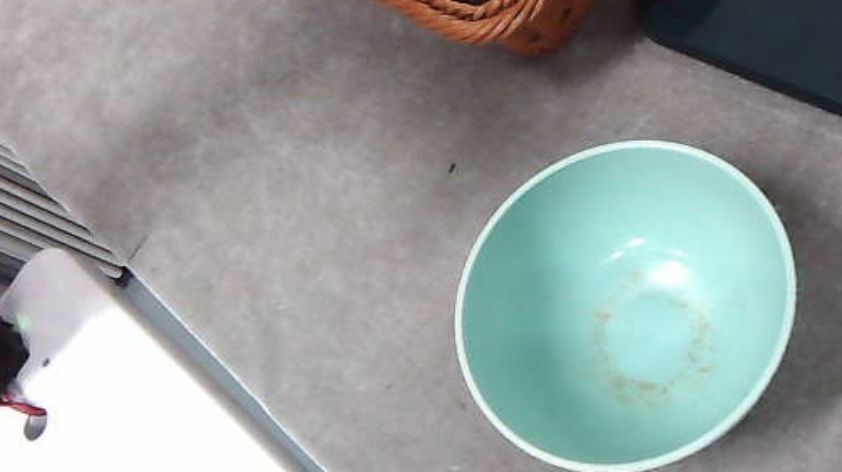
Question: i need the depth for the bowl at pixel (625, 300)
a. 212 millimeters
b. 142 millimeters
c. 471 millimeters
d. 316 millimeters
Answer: d

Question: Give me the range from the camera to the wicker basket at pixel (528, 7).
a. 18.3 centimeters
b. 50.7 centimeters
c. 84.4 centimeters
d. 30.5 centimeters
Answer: d

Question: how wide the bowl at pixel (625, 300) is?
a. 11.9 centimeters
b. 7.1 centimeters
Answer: a

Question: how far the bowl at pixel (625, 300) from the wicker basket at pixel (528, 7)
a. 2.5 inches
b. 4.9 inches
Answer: b

